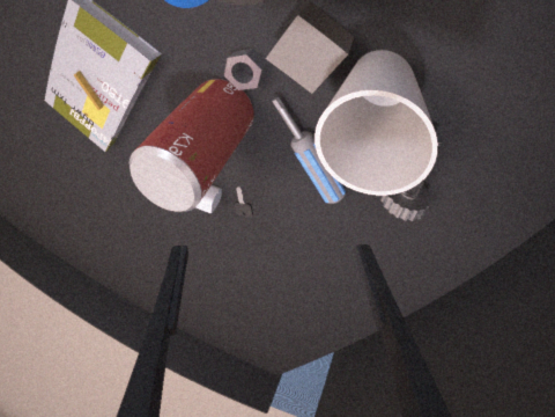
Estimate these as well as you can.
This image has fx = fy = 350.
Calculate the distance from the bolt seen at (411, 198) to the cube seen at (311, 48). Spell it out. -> Sixteen centimetres
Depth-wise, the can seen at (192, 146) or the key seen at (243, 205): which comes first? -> The can
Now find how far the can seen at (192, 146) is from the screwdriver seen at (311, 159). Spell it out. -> Twelve centimetres
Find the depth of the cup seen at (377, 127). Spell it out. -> Twenty-six centimetres
